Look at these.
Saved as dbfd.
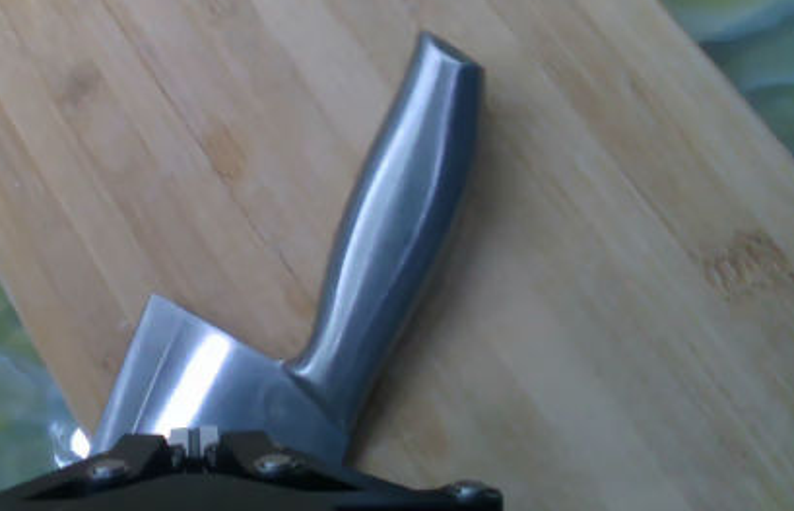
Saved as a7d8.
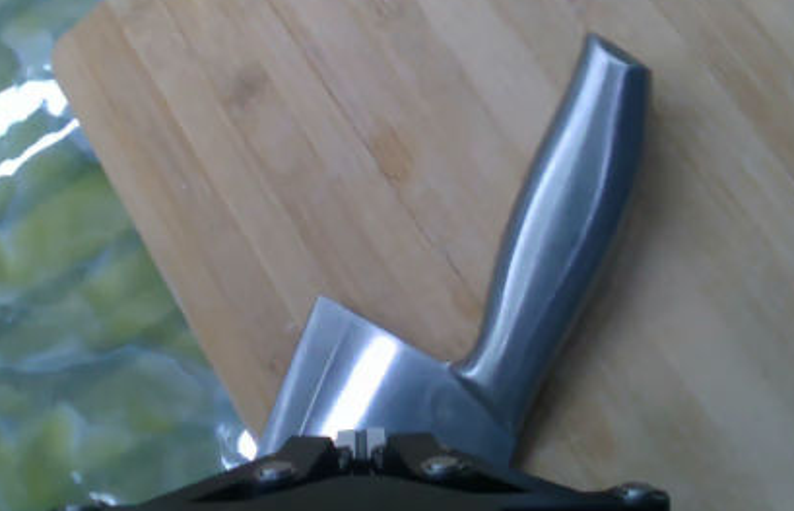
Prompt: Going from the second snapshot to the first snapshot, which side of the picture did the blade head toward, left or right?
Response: left

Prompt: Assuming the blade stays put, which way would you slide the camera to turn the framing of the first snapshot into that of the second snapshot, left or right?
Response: left

